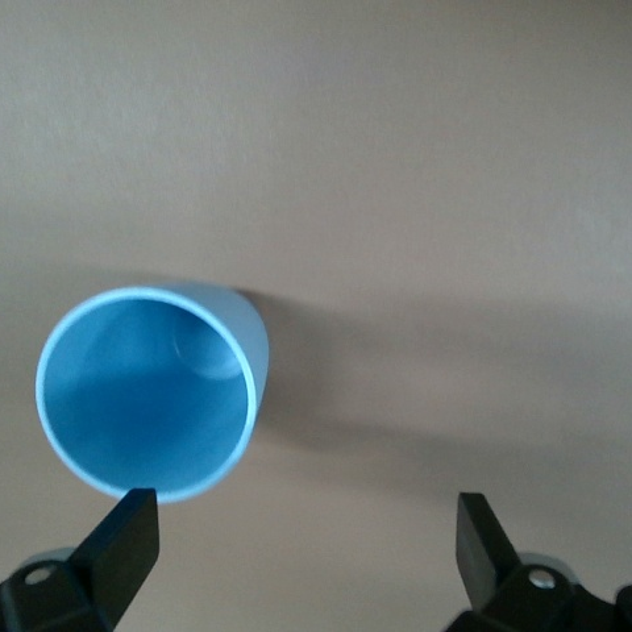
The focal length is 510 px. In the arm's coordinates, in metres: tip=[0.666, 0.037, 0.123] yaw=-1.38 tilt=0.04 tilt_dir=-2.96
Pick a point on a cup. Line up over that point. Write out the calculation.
Cup: at (145, 394)
Spot straight below the gripper: (324, 391)
Offset right in the image ~ -0.082 m
Offset up in the image ~ 0.013 m
Image right, in the arm's axes = (cos(yaw), sin(yaw)) = (cos(-1.38), sin(-1.38)) = (0.190, -0.982)
Image up, in the arm's axes = (-sin(yaw), cos(yaw)) = (0.982, 0.190)
Move = offset right * image right + offset up * image up = -0.082 * (0.190, -0.982) + 0.013 * (0.982, 0.190) = (-0.003, 0.083) m
Target = tip + move = (0.666, 0.037) + (-0.003, 0.083) = (0.663, 0.120) m
Distance to move = sqrt((-0.003)**2 + 0.083**2) = 0.083 m
Already lined up (within 0.02 m)? 0.083 >= 0.02, so no
